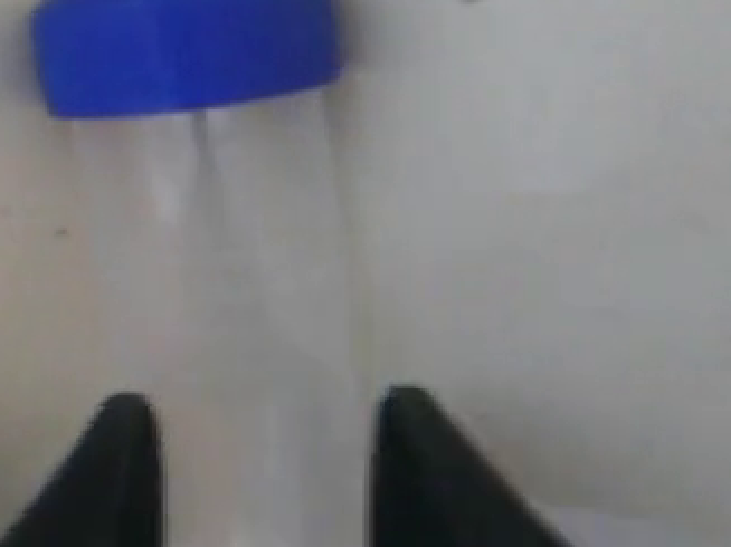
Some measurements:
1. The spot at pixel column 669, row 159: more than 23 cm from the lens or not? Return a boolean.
false
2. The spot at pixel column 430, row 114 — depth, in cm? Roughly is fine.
11 cm
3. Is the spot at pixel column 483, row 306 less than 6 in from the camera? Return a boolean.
true
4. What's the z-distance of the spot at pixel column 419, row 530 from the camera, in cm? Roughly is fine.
9 cm
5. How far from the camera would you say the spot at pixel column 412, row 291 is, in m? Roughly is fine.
0.11 m
